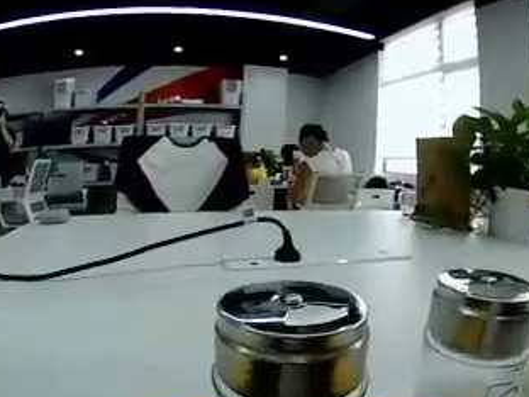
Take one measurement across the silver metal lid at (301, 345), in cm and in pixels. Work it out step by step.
True span ≈ 3.9 cm
Endpoints: (216, 345), (367, 345)
Apparent span = 367 − 216 = 151 px
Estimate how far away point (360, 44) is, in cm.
419.2
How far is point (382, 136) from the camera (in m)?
4.13
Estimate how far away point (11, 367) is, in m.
0.17
